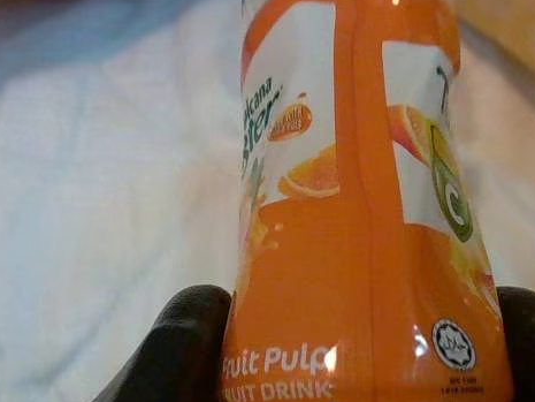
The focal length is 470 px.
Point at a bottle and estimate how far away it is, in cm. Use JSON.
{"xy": [359, 222], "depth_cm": 7.3}
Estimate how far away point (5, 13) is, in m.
0.209
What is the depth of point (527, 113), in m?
0.154
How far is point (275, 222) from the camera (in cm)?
7.9
